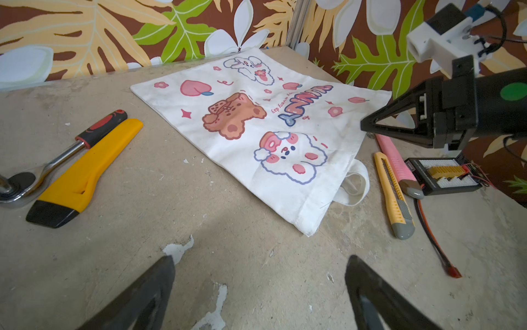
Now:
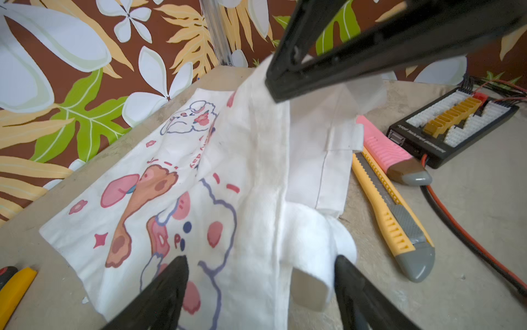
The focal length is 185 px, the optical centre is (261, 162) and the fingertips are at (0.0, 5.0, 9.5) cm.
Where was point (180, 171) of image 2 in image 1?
[264, 109]
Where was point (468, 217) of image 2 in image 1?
[434, 226]
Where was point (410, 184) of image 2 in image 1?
[409, 195]
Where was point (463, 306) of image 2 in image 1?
[418, 260]
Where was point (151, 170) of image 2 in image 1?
[243, 96]
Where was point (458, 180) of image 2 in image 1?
[435, 207]
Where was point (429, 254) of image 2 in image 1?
[411, 229]
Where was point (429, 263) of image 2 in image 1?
[410, 233]
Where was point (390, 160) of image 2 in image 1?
[403, 176]
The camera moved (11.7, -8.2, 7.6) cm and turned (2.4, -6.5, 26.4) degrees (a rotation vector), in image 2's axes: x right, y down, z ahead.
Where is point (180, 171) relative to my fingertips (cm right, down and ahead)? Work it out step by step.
Match in image 1: (264, 109)
Lens distortion: small
Corrected for the turn = (264, 109) rotated by (-2.4, 6.5, -26.4) degrees = (262, 116)
Disparity in x = 262 − 180 = 82 px
Pixels from centre = 262 − 261 = 1 px
Depth = (focal length × move right − pixels from centre × move ahead) / disparity = (185 × 11.7 − 1 × 7.6) / 82 = (2164.5 − 7.6) / 82 = 2156.9 / 82 = 26.3 cm
Right of the camera = (x − centre x) × depth / focal length = (180 − 261) × 26.3 / 185 = -11.5 cm
Down from the camera = (y − centre y) × depth / focal length = (171 − 162) × 26.3 / 185 = 1.3 cm
Offset = (right, down, depth) − fingertips = (-11.5, 1.3, 26.3) − (0.0, 5.0, 9.5) = (-11.5, -3.7, 16.8) cm
Would the fingertips close on that exact spot? no
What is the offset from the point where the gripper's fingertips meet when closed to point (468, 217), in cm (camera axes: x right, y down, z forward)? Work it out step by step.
Match in image 1: (434, 226)
Lens distortion: small
Corrected for the turn = (434, 226) rotated by (-2.4, 6.5, -26.4) degrees = (494, 142)
Disparity in y = 142 − 217 = -75 px
Pixels from centre = 142 − 162 = -20 px
Depth = (focal length × move down − pixels from centre × move ahead) / disparity = (185 × (-8.2) − (-20) × 7.6) / (-75) = (-1517 − (-152)) / (-75) = -1365 / (-75) = 18.2 cm
Right of the camera ≈ 20.4 cm
Down from the camera ≈ 5.2 cm
Offset = (right, down, depth) − fingertips = (20.4, 5.2, 18.2) − (0.0, 5.0, 9.5) = (20.4, 0.2, 8.7) cm
Would the fingertips close on that exact spot? no
